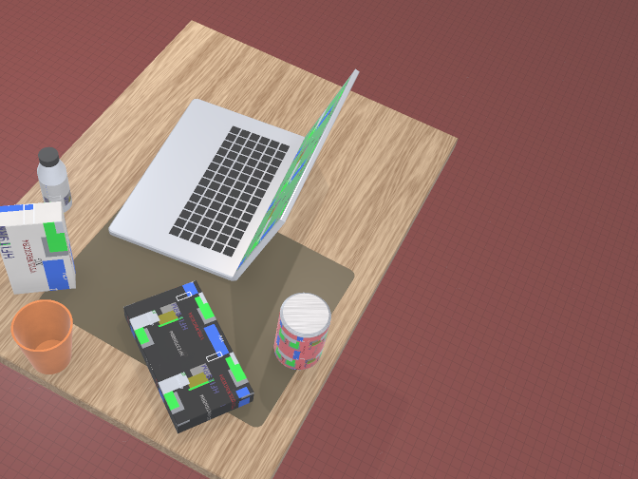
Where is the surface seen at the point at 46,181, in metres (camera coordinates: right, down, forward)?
(-0.426, -0.091, 1.292)

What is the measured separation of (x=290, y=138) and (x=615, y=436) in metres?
1.17

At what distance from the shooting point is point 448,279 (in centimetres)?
226.2

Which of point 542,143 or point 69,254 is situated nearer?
point 69,254

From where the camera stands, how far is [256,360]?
4.111 feet

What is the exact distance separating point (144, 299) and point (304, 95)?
549mm

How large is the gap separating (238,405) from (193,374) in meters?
0.08

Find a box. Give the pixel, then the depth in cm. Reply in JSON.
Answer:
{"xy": [188, 355], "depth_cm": 120.9}

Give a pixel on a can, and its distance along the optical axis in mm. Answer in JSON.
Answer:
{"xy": [302, 331], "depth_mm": 1166}

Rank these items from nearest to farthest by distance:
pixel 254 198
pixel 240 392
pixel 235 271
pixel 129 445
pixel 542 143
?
pixel 240 392
pixel 235 271
pixel 254 198
pixel 129 445
pixel 542 143

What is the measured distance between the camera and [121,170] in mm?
1429

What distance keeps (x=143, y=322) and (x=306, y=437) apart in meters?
0.83

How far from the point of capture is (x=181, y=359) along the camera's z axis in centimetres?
120.4

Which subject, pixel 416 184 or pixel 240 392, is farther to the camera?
pixel 416 184

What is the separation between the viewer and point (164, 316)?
48.84 inches

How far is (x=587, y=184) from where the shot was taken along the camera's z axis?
8.295ft

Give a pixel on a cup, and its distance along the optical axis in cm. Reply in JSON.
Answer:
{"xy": [44, 334], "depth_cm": 121.0}

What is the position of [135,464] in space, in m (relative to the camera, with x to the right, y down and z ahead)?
(-0.413, 0.505, 1.863)

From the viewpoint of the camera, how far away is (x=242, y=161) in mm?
1457

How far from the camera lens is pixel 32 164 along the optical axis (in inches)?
90.85
